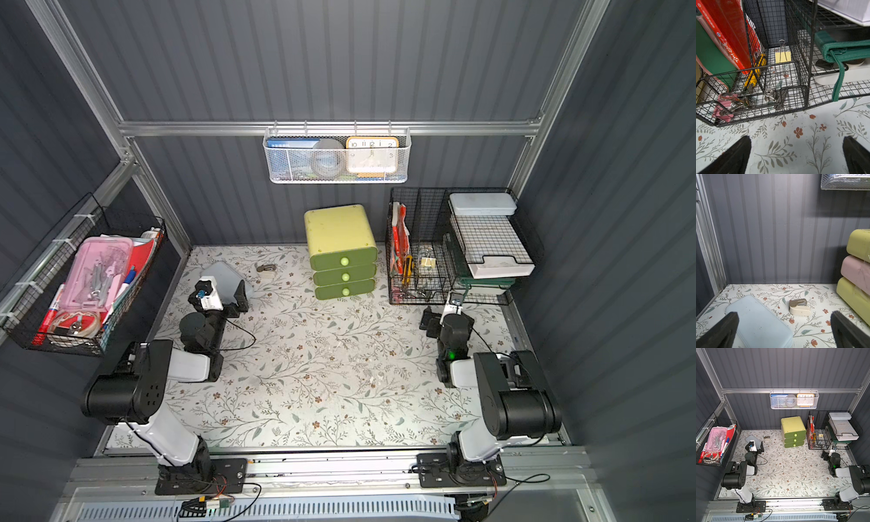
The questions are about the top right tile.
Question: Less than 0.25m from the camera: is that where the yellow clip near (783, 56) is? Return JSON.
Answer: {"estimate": false}

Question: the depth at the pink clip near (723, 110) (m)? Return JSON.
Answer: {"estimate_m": 0.200}

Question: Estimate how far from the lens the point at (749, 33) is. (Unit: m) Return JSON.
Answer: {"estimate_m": 0.299}

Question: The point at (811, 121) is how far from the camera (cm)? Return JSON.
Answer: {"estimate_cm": 18.7}

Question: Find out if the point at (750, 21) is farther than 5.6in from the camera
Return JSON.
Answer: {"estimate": true}

